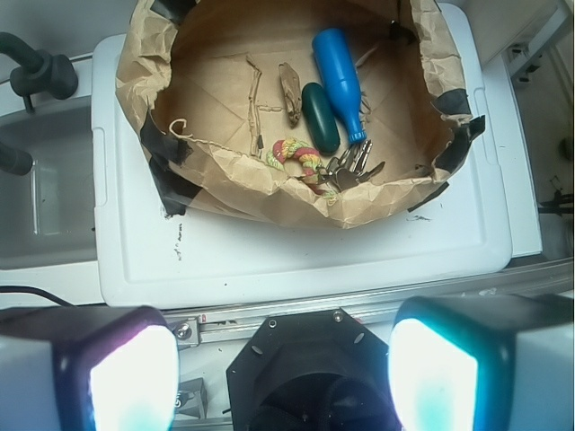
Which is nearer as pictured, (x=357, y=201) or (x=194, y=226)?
(x=357, y=201)

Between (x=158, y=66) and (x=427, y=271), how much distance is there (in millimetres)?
301

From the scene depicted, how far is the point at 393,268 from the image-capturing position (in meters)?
0.29

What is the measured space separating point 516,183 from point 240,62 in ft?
1.04

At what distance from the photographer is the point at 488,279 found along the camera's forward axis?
0.29 meters

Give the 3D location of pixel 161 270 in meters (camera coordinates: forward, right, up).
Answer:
(0.302, -0.115, -0.052)

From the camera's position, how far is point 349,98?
28.2 cm

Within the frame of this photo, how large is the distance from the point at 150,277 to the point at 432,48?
0.32 meters

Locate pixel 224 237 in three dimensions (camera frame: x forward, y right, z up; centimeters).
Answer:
(30.2, -5.0, -1.8)

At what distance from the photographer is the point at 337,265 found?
11.67 inches

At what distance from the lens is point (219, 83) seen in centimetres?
30.9

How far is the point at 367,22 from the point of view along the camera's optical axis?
29.5 centimetres

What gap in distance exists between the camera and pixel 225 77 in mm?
309

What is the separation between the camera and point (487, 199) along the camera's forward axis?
0.963 ft

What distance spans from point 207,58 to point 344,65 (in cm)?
14.3

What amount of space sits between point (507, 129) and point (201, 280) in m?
0.36

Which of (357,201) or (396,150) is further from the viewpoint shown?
(396,150)

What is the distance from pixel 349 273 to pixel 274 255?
0.08 metres

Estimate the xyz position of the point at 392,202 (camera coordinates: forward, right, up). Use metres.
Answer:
(0.193, 0.078, 0.011)

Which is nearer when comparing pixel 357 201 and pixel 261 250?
pixel 357 201

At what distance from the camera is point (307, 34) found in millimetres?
303
